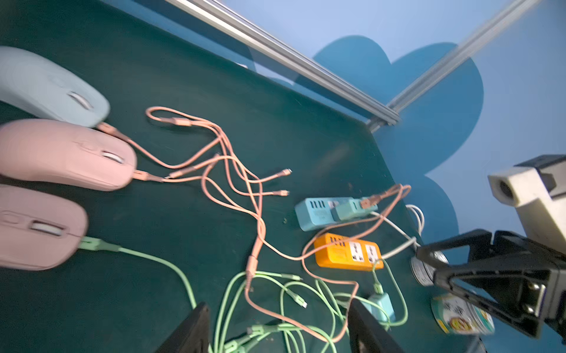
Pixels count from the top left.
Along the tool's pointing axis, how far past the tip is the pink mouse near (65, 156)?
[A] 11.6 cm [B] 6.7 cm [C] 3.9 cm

A

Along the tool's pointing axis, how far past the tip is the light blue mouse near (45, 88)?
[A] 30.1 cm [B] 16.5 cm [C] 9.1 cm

B

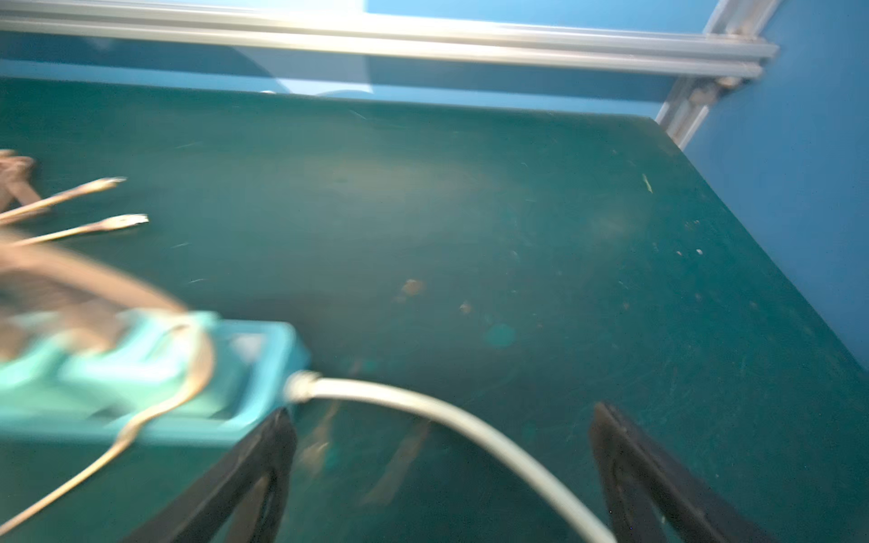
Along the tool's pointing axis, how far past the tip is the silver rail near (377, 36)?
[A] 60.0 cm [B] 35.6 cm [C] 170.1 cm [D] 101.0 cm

B

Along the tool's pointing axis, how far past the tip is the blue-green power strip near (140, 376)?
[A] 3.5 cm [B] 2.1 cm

B

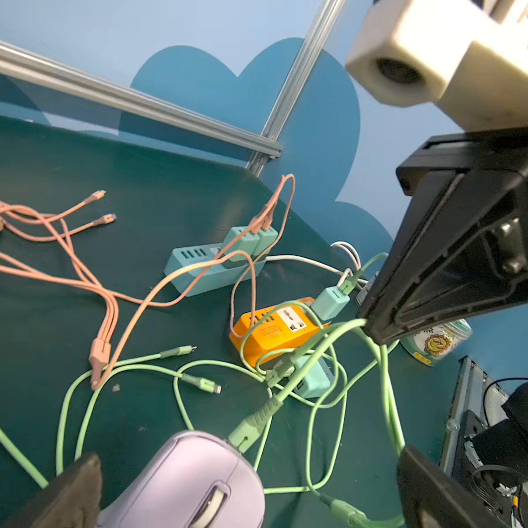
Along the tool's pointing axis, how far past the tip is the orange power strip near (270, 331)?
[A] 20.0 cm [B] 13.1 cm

A

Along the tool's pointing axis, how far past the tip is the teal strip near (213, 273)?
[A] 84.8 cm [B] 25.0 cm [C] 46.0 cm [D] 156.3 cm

B

